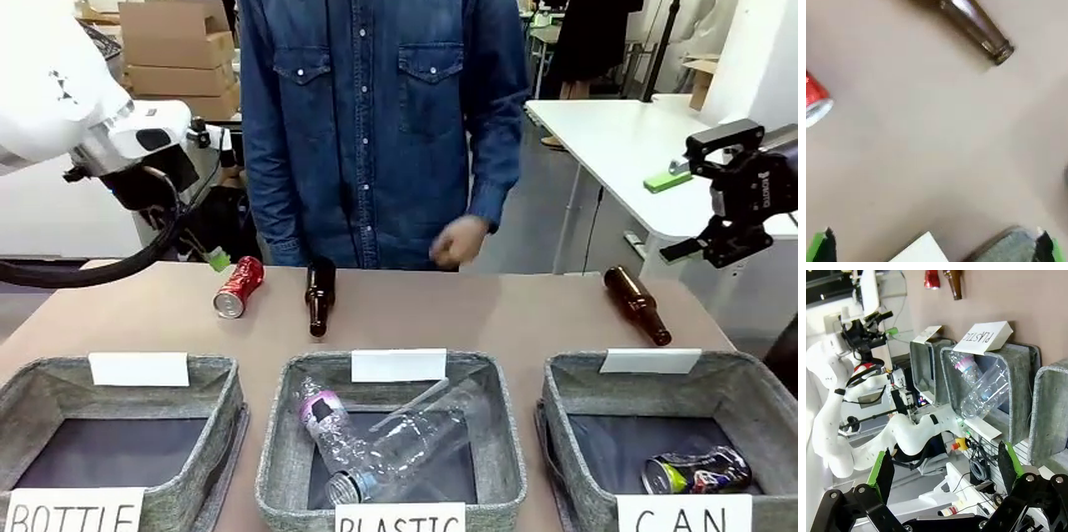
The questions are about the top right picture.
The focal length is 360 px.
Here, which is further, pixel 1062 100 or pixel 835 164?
pixel 1062 100

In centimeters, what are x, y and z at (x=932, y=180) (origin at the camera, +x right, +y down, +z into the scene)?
(-0.3, 4.6, 32.9)

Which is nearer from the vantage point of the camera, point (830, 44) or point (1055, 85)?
point (830, 44)

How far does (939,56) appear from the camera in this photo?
329 mm

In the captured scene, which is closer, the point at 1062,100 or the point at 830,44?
the point at 830,44

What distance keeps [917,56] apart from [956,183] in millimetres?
123

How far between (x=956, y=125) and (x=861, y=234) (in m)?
0.136

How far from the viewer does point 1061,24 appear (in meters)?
0.349

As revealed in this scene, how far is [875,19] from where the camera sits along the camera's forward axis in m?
0.320

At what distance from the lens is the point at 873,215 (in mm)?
321

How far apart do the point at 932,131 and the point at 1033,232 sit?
14.5 cm

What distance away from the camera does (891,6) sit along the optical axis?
323mm

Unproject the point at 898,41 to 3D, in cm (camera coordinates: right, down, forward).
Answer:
(-3.5, -8.3, 32.4)

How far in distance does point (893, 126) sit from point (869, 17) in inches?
4.15

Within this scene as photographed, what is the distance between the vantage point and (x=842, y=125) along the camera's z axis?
316mm

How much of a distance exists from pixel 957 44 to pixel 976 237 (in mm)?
185

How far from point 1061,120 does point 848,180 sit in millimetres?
217

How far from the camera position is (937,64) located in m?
0.329

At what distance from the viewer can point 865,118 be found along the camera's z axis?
320 millimetres

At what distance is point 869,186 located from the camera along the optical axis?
32.1 cm

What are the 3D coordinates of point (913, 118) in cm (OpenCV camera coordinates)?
(-2.1, -1.1, 32.6)
